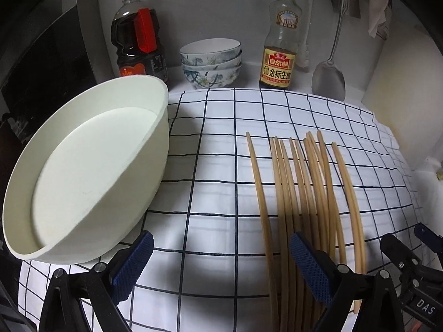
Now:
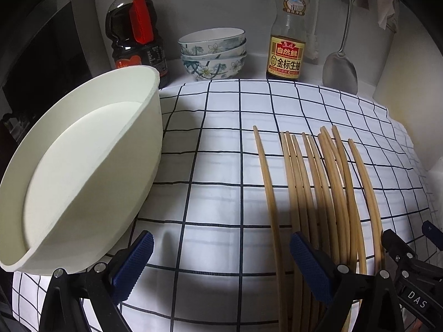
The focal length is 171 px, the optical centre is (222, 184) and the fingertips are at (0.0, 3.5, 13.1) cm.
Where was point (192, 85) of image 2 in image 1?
[192, 93]
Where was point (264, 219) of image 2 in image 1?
[255, 210]
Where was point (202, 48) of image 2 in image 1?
[202, 60]
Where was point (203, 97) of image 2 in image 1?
[202, 104]
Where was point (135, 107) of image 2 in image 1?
[144, 114]
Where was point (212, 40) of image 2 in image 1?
[211, 53]
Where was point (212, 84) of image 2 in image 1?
[210, 92]
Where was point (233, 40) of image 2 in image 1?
[230, 53]
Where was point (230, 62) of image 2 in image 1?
[227, 72]
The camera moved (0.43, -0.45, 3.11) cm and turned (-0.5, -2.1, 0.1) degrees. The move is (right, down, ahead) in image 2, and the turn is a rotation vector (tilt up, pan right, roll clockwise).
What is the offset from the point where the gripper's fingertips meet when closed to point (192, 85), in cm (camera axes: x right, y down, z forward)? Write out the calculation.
In image 1: (192, 93)
Lens distortion: too large to triangulate
Depth: about 24.1 cm
Right of the camera: about -4.8 cm
Down from the camera: about -16.1 cm
Offset = (right, down, depth) - fingertips = (-4.8, -16.1, 24.1) - (0.0, 3.5, 13.1) = (-4.8, -19.6, 11.0) cm
Would the fingertips close on that exact spot? no
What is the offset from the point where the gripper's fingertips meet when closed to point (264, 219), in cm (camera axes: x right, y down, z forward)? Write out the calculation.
In image 1: (255, 210)
Lens distortion: too large to triangulate
Depth: about 13.6 cm
Right of the camera: about 3.5 cm
Down from the camera: about 2.9 cm
Offset = (right, down, depth) - fingertips = (3.5, 2.9, 13.6) - (0.0, 3.5, 13.1) = (3.5, -0.6, 0.5) cm
Would the fingertips close on that exact spot? maybe
